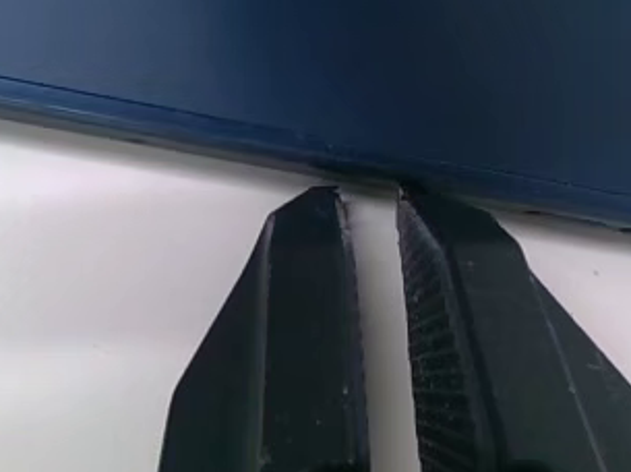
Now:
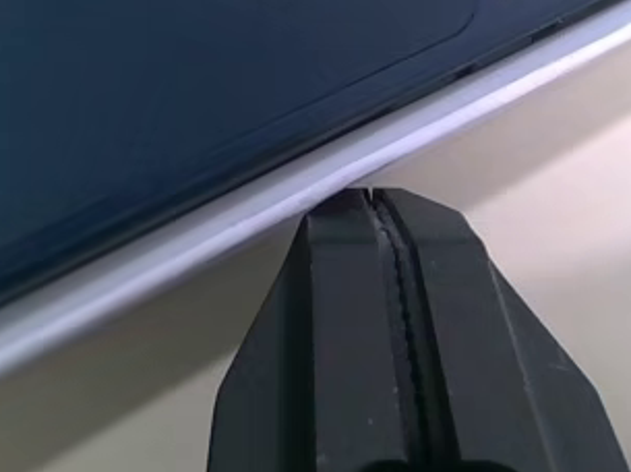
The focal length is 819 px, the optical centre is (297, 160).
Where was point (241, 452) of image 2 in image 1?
on the gripper
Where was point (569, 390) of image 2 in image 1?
on the gripper
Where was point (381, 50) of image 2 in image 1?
moved
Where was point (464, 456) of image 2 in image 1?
on the gripper
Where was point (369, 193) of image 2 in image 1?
on the gripper
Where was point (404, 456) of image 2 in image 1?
on the gripper
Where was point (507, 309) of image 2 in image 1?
on the gripper
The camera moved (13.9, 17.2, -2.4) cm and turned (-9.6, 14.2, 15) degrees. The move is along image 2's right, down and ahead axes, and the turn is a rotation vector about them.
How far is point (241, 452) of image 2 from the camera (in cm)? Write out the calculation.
Match in image 1: it moves with the camera, so can't triangulate
Depth ≈ 6.2 cm
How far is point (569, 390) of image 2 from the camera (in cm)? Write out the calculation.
Match in image 1: it moves with the camera, so can't triangulate
Depth ≈ 6.5 cm
